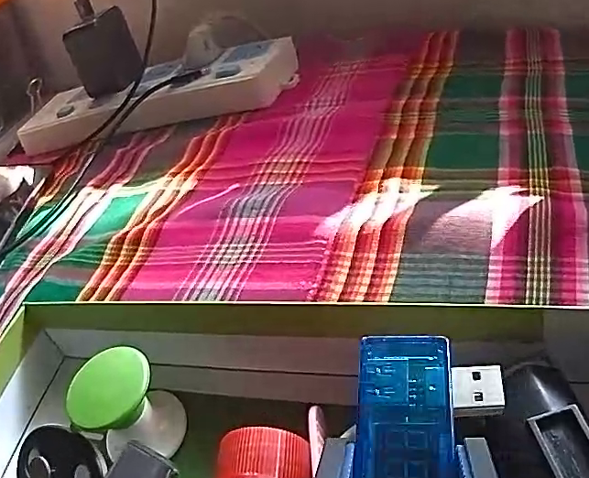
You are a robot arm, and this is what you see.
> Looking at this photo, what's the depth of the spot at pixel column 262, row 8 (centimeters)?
It's 48 centimeters away.
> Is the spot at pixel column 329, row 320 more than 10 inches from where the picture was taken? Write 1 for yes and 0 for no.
0
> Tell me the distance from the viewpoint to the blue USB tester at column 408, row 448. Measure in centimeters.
The blue USB tester at column 408, row 448 sits about 12 centimeters away.
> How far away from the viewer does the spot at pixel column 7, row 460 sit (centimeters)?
Around 20 centimeters.
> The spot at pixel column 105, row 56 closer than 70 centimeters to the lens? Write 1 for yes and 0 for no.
1
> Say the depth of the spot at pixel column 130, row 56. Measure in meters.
Looks like 0.45 meters.
